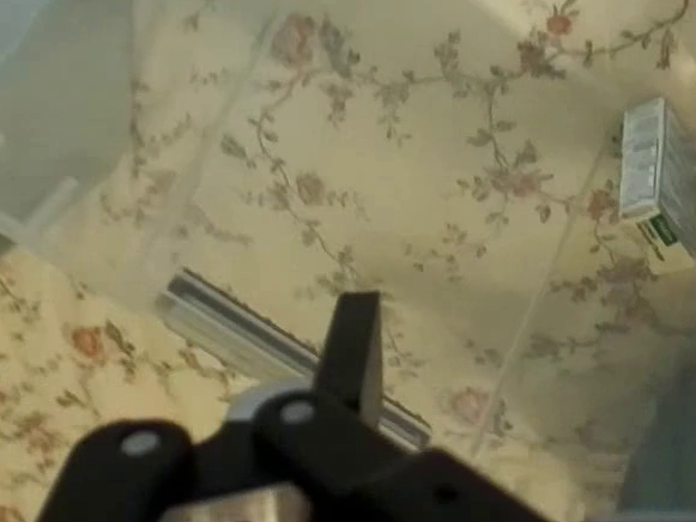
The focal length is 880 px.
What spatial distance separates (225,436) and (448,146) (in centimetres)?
44.5

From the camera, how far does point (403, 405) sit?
28.49 inches

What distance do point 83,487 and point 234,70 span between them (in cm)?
47.8

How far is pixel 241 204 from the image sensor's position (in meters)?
0.635

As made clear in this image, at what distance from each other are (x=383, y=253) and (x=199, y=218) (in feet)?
0.454

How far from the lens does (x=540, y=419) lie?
686 millimetres

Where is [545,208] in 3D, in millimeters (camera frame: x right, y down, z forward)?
(128, -34, 557)

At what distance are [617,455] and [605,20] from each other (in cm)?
37.0

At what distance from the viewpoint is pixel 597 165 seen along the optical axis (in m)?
0.524

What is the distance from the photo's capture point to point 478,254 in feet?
1.963

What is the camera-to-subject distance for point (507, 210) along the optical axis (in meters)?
0.567

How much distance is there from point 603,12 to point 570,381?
0.296m

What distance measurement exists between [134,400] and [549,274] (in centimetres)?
42.4

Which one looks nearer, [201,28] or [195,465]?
[195,465]

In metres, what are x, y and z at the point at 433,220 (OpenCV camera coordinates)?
(0.058, -0.027, 0.592)

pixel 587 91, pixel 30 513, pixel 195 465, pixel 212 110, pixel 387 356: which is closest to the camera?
pixel 195 465

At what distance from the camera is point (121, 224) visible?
0.683 metres

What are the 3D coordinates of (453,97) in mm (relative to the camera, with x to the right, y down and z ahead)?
(64, -99, 524)

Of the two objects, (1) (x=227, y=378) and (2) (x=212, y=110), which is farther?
(1) (x=227, y=378)

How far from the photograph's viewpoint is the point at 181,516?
4.31 inches

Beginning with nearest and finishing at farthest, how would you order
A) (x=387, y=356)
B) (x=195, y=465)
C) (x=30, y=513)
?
(x=195, y=465), (x=387, y=356), (x=30, y=513)

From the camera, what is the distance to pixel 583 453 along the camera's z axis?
695 millimetres

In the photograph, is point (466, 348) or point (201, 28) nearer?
point (201, 28)
